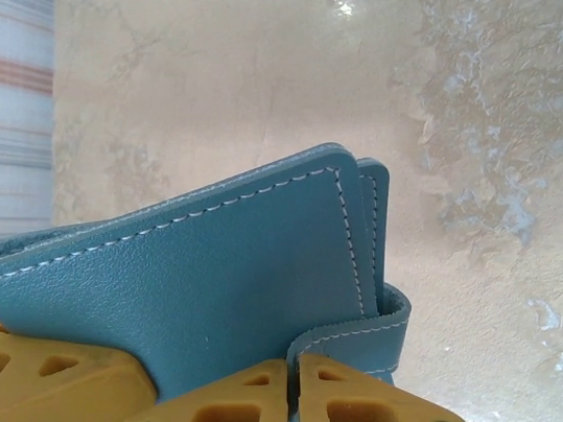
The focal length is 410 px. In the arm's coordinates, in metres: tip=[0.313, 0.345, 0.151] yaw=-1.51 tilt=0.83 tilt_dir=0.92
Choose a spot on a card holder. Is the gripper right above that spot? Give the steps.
Card holder: at (202, 278)
Going straight down, the gripper lands at: (477, 305)
Gap right in the image ~ 0.000 m
Gap up in the image ~ 0.024 m
Image right, in the arm's axes = (cos(yaw), sin(yaw)) = (cos(-1.51), sin(-1.51)) = (0.061, -0.998)
Image up, in the arm's axes = (-sin(yaw), cos(yaw)) = (0.998, 0.061)
Move = gap right * image right + gap up * image up = 0.000 * (0.061, -0.998) + 0.024 * (0.998, 0.061) = (0.024, 0.001) m
Goal = tip + move = (0.313, 0.345) + (0.024, 0.001) = (0.337, 0.346) m
Distance to move = sqrt(0.024**2 + 0.001**2) = 0.024 m
Lined up (within 0.02 m)? 0.024 >= 0.02, so no
